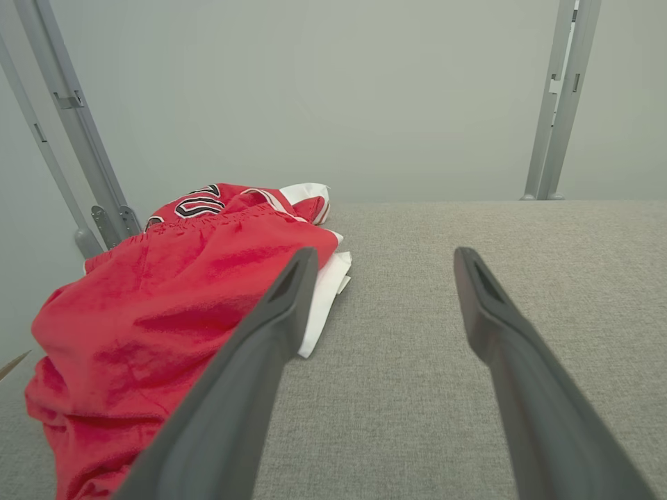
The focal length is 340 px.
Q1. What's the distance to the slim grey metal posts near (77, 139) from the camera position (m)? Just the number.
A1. 0.773

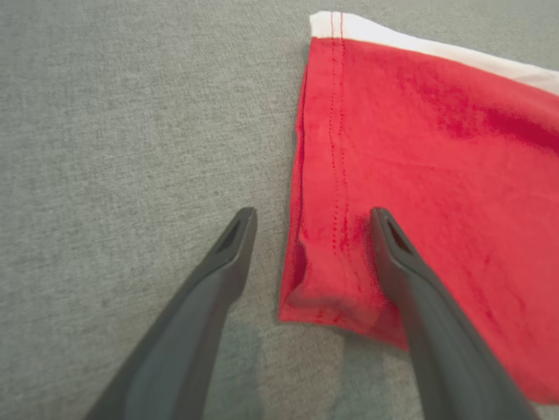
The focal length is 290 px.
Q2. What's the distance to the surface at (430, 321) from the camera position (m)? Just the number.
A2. 0.063

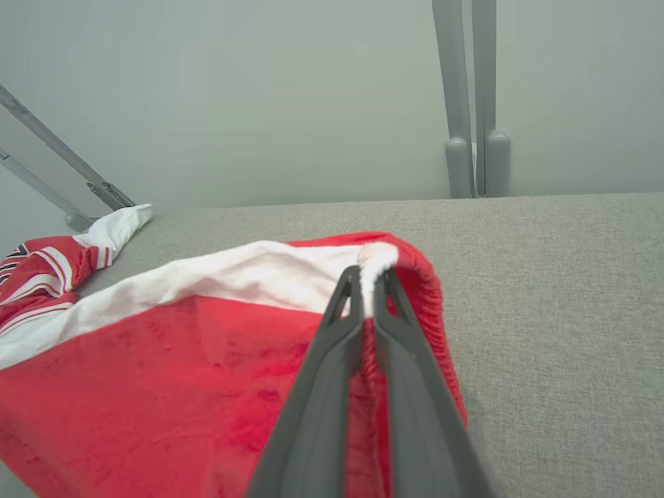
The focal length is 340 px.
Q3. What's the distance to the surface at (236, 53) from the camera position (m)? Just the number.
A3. 0.576

